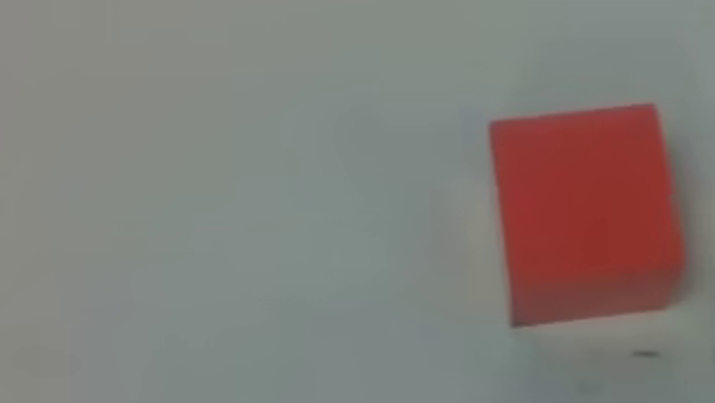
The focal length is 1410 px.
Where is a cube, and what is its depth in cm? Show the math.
Position in the image: (591, 230)
Edges: (577, 111), (600, 316)
Apparent size = sqrt((600 - 577)^2 + (316 - 111)^2) = 206 px
True size ≈ 5.0 cm
Distance from the camera = focal length * true size / apparent size = 1410 * 5.0 / 206 = 34.2 cm
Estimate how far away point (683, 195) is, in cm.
36.0
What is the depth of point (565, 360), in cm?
34.6
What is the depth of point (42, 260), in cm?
34.9
